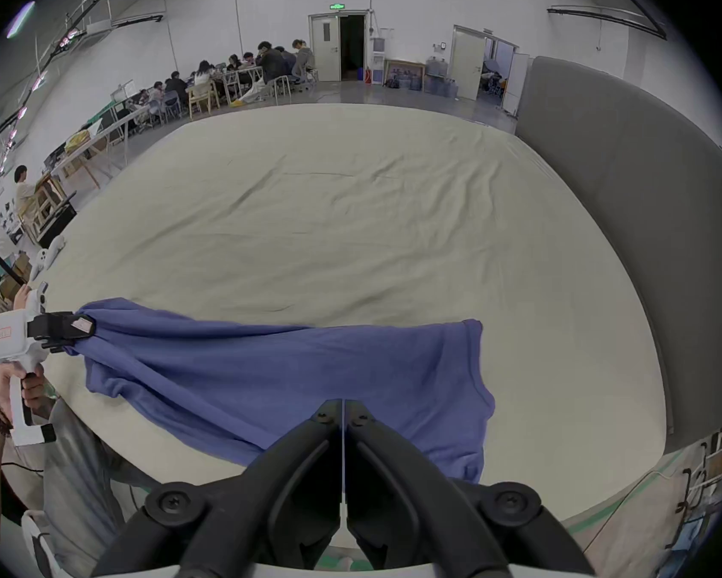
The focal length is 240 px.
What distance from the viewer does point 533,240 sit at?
0.41 metres

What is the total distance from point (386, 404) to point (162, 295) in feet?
1.17

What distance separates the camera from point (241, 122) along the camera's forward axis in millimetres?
847

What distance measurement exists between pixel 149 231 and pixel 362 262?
0.47 meters

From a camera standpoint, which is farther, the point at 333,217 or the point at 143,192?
the point at 143,192

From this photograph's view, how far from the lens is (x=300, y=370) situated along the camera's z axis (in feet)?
0.77

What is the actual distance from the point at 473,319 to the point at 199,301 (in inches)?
14.72

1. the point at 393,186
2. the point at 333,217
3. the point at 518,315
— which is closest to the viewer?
the point at 518,315

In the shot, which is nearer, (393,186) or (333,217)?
(333,217)

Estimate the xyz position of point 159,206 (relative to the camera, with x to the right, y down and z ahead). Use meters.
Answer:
(-0.494, -0.216, 0.441)

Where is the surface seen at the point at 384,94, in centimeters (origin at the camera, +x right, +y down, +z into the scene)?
(55.0, -391.4, 388.6)

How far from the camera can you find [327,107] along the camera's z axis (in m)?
0.94

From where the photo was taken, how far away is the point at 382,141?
636 millimetres

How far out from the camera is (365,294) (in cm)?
31.1

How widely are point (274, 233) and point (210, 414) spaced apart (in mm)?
297

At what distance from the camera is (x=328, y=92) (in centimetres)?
379.9

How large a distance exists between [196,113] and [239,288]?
616.5cm

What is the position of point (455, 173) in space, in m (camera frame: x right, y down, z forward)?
(0.237, -0.288, 0.538)

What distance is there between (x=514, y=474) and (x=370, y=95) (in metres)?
5.27

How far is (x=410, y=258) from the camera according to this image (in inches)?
13.90

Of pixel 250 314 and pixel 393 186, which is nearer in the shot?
pixel 250 314

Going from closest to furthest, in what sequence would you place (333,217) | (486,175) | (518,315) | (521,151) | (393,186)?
(518,315), (333,217), (393,186), (486,175), (521,151)

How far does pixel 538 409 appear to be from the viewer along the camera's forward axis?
228mm
